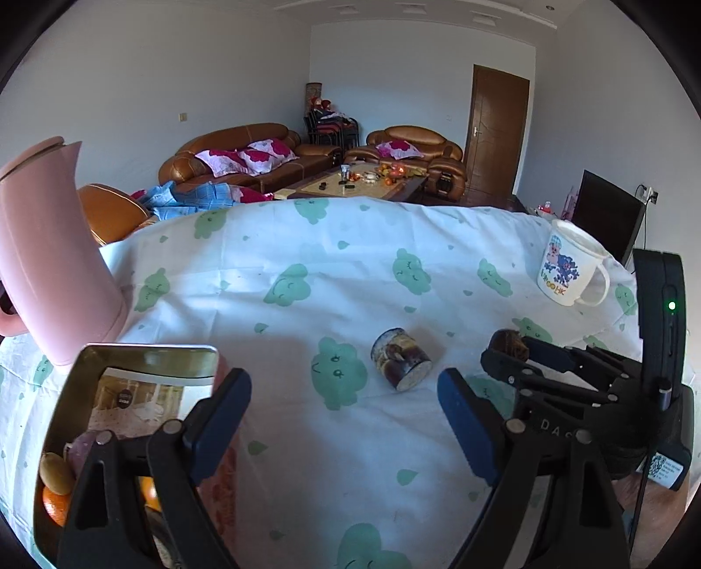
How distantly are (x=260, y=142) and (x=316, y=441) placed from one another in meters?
3.057

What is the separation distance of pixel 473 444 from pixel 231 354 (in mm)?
203

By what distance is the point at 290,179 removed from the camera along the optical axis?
92.37 inches

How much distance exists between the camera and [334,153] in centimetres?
307.2

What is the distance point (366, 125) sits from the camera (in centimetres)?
356.1

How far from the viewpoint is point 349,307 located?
0.873ft

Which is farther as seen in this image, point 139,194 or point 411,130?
point 411,130

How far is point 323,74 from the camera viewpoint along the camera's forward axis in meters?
3.207

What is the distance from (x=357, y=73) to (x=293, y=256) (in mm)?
4433

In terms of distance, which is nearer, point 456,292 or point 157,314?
point 157,314

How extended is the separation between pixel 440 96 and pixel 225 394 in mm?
4388

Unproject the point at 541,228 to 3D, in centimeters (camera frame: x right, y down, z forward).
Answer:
(34.2, -12.3, 35.8)

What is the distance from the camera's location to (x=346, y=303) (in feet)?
0.889

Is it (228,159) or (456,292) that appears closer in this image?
(456,292)

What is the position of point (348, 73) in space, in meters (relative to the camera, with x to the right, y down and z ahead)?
(0.086, -3.552, 3.097)

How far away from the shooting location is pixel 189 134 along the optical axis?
2.008 meters

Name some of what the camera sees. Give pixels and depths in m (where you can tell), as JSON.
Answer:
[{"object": "metal tin", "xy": [149, 350], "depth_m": 0.161}, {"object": "white printed mug", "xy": [565, 271], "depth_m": 0.260}, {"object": "tall pink kettle", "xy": [44, 271]}]

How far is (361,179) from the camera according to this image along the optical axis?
5.899 ft
